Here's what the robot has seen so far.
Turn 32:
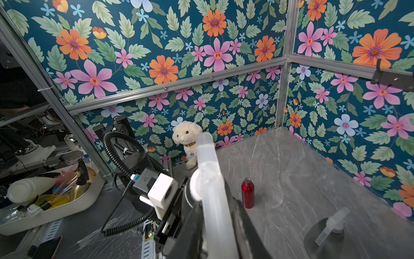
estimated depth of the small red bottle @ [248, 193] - 519 mm
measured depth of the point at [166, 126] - 745 mm
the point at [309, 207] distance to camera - 538 mm
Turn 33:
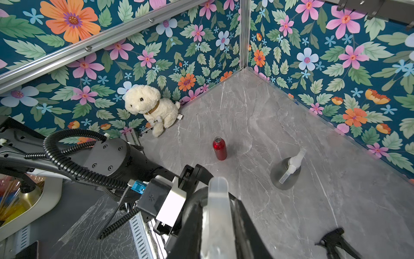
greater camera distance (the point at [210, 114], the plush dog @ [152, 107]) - The point at [210, 114]
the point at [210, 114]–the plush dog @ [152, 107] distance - 270 mm
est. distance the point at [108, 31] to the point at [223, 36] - 486 mm
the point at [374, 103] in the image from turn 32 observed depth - 495 mm
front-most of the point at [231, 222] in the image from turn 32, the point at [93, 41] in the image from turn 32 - The point at [231, 222] in the image from turn 32
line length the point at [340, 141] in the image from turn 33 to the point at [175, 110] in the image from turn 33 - 718 mm
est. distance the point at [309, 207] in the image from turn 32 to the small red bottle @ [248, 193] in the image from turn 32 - 240 mm
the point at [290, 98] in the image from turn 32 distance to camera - 837 mm
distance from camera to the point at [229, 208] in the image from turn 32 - 88 mm
